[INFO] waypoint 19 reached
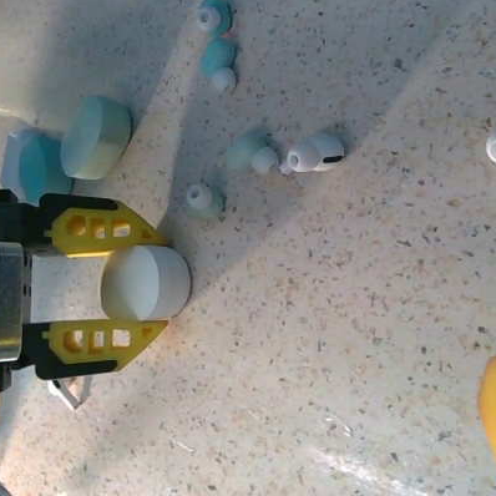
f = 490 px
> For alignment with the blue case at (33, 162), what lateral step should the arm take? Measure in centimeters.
Left 15 cm.
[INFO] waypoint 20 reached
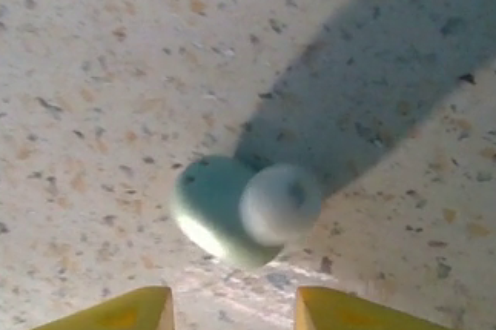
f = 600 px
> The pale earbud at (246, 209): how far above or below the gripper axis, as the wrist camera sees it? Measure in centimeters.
Up 1 cm.
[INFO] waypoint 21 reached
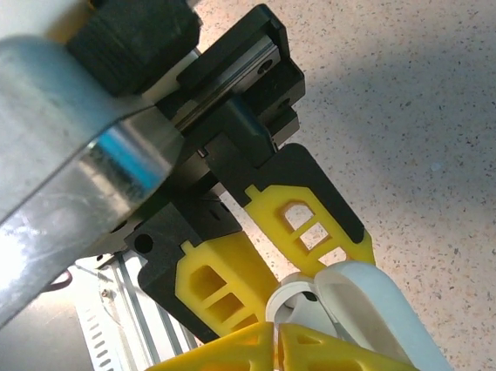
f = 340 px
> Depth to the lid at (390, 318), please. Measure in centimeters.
About 8 cm.
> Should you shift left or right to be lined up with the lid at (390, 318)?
Right.
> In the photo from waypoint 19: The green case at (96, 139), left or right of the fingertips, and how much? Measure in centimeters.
Left 8 cm.
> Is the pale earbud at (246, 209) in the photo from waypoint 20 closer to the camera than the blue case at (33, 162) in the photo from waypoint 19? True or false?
True.
